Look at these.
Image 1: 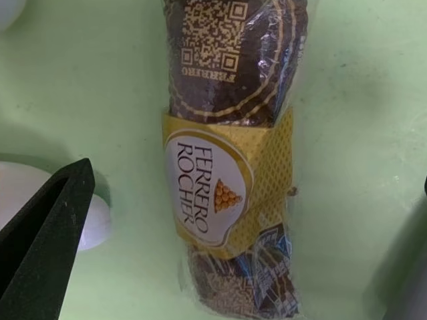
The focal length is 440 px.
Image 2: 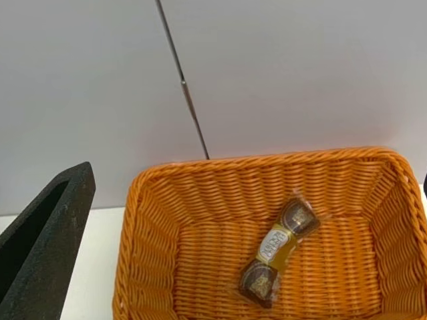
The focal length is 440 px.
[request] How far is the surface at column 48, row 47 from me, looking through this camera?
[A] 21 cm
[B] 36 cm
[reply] [B] 36 cm
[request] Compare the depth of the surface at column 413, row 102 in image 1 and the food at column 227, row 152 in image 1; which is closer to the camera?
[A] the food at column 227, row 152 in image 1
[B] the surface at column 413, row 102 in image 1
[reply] [A] the food at column 227, row 152 in image 1
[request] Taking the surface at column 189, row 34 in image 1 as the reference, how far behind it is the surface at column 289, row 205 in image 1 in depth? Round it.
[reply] 5 cm.
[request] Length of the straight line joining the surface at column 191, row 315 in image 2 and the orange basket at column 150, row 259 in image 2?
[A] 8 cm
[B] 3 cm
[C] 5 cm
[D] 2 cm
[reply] [A] 8 cm
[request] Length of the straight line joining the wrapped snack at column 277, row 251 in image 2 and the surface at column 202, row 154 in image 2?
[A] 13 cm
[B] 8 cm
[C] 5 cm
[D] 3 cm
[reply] [A] 13 cm
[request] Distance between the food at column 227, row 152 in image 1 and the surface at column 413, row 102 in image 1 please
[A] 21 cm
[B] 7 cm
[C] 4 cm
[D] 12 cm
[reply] [B] 7 cm
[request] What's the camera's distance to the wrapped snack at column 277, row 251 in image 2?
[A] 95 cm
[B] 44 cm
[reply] [B] 44 cm
